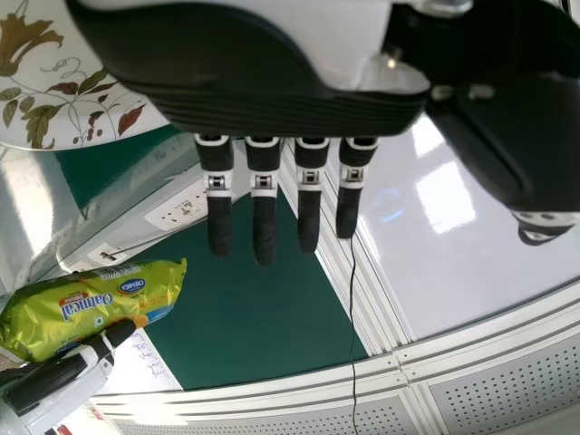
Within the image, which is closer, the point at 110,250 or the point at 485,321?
the point at 485,321

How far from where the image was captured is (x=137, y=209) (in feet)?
2.193

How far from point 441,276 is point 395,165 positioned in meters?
0.233

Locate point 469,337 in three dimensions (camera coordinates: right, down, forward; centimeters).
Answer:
(35.0, 26.6, 63.5)

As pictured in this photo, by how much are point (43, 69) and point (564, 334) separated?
865 mm

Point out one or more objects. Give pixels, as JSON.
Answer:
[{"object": "packet", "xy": [91, 304]}]

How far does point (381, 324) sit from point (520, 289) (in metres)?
0.291

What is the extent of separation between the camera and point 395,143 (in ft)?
1.973

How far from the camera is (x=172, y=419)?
3.171ft

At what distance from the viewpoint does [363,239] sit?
2.167 feet

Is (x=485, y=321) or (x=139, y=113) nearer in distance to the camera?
(x=139, y=113)

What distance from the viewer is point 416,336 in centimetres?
67.4

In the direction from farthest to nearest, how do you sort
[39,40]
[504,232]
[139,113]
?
[504,232], [139,113], [39,40]

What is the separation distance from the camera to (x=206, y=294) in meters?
0.775

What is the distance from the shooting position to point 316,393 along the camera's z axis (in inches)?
29.98

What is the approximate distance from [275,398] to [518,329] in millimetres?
585

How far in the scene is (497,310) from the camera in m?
0.614

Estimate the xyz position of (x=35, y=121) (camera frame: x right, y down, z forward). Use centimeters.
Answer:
(-15.2, -5.0, 16.7)
